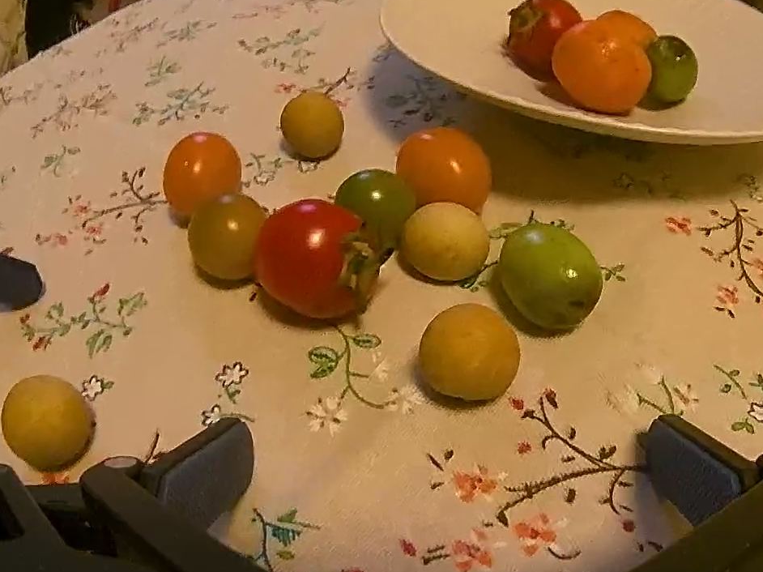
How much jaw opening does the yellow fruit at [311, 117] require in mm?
25

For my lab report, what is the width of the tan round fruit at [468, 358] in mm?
25

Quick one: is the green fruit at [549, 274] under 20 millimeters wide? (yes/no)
No.

